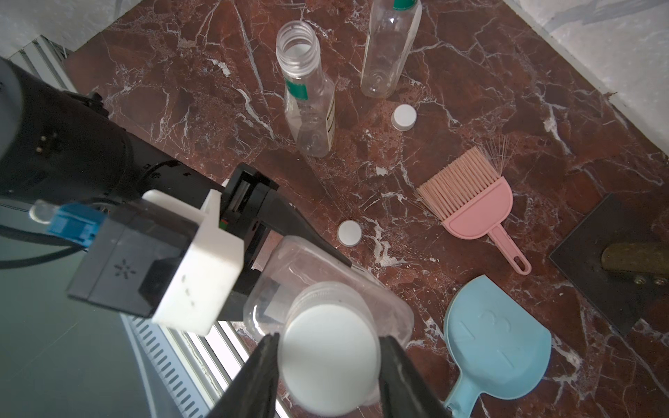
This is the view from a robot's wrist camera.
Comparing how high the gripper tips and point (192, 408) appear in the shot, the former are higher.
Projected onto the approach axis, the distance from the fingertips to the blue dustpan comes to 175 mm.
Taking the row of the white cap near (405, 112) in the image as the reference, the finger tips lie below it.
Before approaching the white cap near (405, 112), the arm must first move 129 mm to the right and 50 mm up.
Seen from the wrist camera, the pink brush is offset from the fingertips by 225 mm to the right.
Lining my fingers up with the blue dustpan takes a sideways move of 258 mm to the right.
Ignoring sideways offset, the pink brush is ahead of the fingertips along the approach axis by 290 mm.
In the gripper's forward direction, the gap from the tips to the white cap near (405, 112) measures 365 mm.
